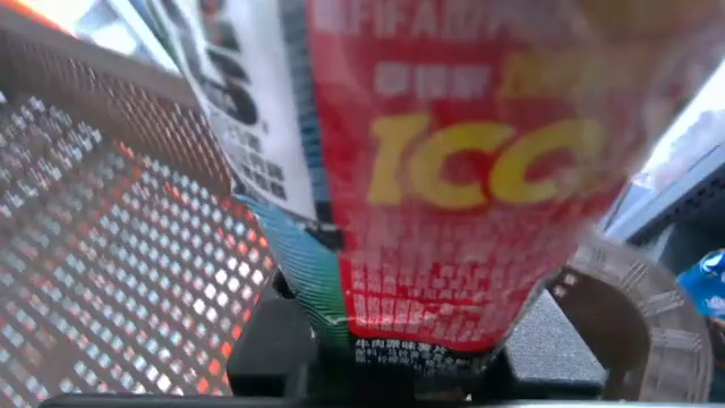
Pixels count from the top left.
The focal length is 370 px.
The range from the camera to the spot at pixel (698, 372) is 0.133 meters.
